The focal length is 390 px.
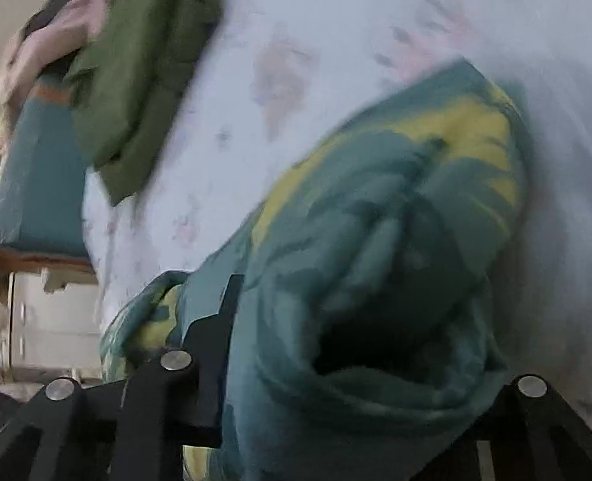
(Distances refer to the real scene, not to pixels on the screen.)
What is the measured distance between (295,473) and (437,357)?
0.036m

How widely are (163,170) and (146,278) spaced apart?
11.7 cm

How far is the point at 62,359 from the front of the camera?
2101 millimetres

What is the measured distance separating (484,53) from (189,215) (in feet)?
0.849

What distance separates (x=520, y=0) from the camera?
0.284ft

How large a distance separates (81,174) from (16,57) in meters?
0.545

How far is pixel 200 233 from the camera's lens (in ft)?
0.948

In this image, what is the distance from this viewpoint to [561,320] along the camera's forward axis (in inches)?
3.27

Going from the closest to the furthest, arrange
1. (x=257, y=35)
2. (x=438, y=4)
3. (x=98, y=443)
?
(x=98, y=443) < (x=438, y=4) < (x=257, y=35)

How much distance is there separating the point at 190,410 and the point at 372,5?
6.40 inches

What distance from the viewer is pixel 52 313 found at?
224.7 cm

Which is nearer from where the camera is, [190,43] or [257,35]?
[257,35]

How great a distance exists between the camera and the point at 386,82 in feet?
0.465

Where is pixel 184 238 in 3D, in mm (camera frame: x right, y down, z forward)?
(-92, -1, 314)

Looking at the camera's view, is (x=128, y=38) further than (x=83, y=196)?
No

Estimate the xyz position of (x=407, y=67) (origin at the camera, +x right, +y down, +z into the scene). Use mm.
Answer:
(42, -63, 131)

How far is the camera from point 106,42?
395 mm

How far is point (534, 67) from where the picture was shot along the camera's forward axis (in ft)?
0.285

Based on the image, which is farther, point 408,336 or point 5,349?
point 5,349

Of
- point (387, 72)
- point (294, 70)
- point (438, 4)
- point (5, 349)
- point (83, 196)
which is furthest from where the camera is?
point (5, 349)

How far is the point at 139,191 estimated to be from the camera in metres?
0.449

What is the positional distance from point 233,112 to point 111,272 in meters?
0.369

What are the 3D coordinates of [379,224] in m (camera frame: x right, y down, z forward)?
(0.015, -0.003, 0.070)
